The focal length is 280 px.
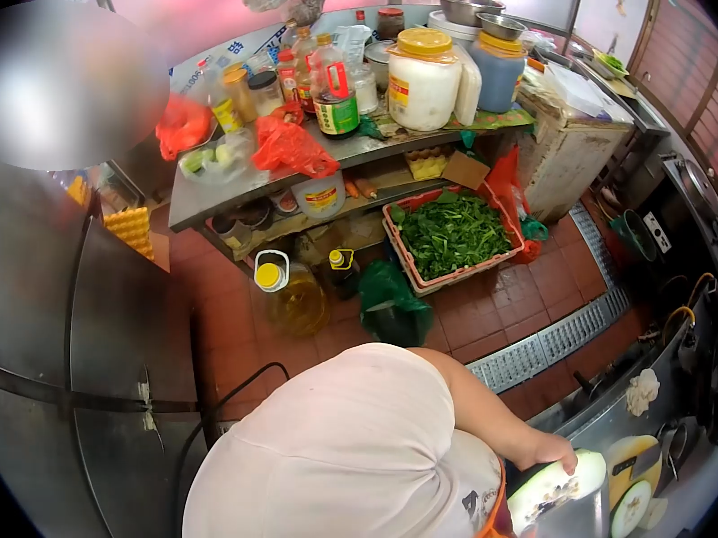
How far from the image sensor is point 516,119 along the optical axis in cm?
68.9

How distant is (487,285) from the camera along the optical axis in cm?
133.5

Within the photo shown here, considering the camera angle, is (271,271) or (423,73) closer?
(423,73)

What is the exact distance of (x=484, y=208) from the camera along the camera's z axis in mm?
1016

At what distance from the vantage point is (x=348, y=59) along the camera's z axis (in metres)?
0.691

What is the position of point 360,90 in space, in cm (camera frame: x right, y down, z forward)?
(0.3, -49.8, 65.8)

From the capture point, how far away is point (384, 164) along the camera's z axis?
1018 mm

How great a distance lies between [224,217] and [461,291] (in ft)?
3.666

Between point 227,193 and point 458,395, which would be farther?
point 227,193

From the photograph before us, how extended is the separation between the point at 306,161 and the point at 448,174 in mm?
588

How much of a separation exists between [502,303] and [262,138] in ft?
4.275

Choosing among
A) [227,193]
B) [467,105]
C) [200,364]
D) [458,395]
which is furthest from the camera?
[200,364]

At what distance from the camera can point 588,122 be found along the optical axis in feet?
2.053

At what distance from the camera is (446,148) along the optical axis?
1053 millimetres

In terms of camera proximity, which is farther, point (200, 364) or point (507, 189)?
point (200, 364)

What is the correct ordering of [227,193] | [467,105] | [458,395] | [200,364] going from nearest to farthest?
[458,395]
[467,105]
[227,193]
[200,364]

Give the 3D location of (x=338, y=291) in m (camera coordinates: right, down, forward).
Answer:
(-0.093, 0.105, 1.274)

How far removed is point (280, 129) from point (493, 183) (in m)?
0.854

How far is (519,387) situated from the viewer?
1.108 m

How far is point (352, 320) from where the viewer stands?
4.195ft

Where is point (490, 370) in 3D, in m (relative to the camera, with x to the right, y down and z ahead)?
(0.631, 0.497, 1.170)

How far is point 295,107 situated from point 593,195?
197.1 centimetres

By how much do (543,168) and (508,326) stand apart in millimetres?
774
